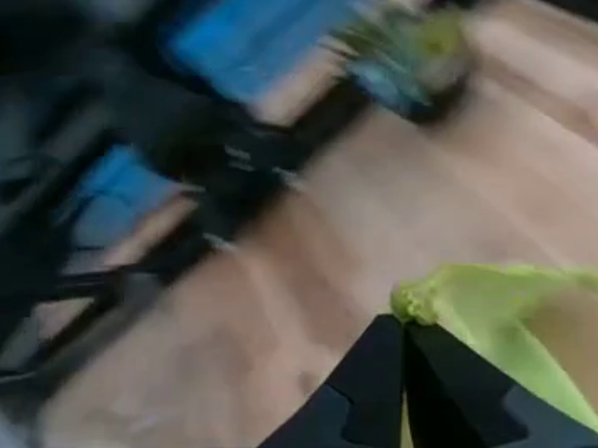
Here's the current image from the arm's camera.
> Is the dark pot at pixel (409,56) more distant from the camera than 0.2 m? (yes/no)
yes
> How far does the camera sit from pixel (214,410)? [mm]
around 504 mm
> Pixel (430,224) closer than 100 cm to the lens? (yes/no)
yes
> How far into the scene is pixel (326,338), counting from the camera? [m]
around 0.47 m
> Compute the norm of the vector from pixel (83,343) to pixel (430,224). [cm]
around 47 cm
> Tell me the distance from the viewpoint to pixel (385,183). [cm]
around 53 cm
